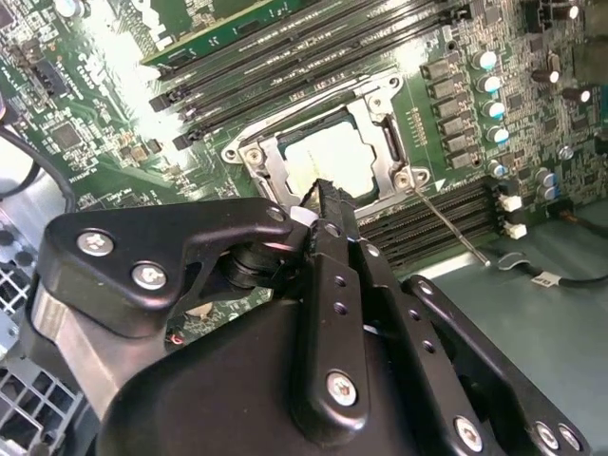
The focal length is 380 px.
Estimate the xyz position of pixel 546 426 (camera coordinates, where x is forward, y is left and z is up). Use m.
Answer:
(0.080, -0.053, -0.043)

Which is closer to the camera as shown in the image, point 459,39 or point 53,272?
point 53,272

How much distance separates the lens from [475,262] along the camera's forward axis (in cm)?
23.9

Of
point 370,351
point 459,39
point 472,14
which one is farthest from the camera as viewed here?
point 459,39

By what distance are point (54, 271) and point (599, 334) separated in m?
0.212

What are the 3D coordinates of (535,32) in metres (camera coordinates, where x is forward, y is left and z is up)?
(0.181, -0.113, 0.094)

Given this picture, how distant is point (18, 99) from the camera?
0.187m

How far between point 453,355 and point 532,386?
1.9 centimetres

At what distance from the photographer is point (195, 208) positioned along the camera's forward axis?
0.312 ft

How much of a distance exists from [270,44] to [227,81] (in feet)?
0.090

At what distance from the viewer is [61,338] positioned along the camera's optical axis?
7.0cm

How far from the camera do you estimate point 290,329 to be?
79 millimetres

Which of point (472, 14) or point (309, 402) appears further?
point (472, 14)

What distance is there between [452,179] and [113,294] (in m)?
0.201

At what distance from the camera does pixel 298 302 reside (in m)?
0.088

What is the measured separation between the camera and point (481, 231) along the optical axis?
0.234 meters

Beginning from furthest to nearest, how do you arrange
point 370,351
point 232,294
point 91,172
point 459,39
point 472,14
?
point 91,172 → point 459,39 → point 472,14 → point 232,294 → point 370,351

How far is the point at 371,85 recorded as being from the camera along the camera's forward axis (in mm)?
192

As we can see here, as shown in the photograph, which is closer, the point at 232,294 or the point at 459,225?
the point at 232,294

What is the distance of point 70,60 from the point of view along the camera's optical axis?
0.181 meters

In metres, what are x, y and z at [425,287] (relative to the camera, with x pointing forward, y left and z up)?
(0.119, -0.039, -0.019)

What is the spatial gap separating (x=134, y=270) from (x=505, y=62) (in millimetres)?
204

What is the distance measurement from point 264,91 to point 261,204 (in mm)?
99
